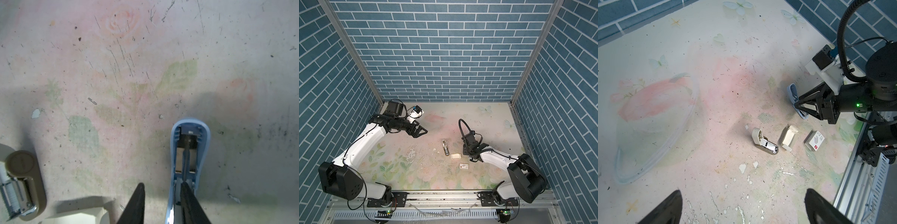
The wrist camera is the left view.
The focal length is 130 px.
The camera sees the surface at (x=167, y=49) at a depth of 0.14m.
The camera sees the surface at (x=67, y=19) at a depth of 0.17m.
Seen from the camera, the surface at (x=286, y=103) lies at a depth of 0.11m.
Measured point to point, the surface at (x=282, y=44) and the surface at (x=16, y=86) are 0.30m apart.
